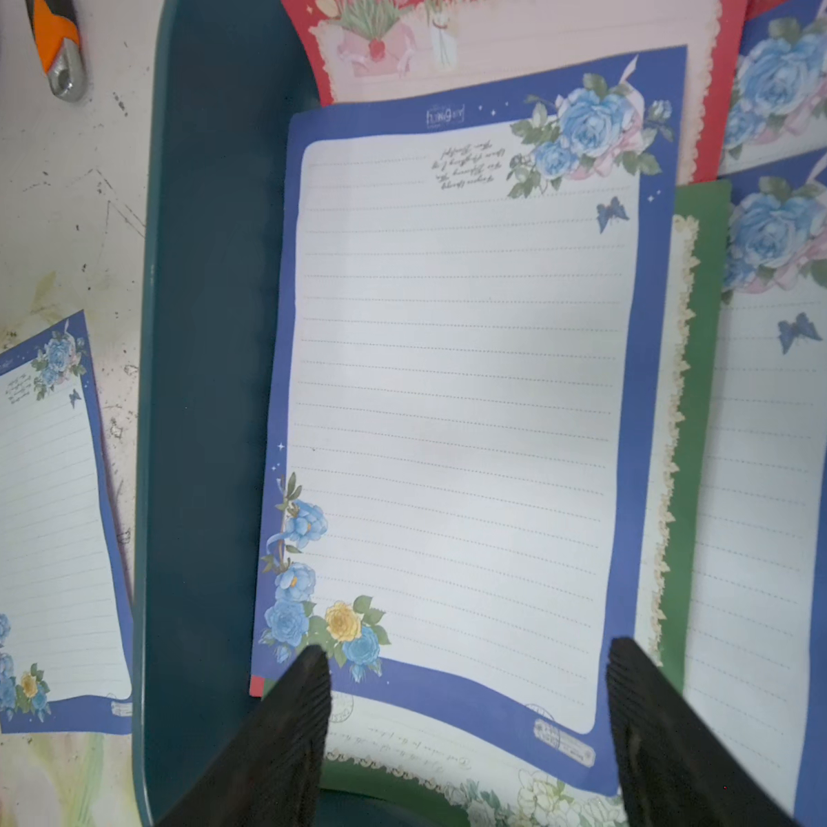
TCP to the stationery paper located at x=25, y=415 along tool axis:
219 mm
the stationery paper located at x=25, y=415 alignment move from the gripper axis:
306 mm to the left and 62 mm down
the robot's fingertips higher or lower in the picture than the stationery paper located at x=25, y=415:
lower
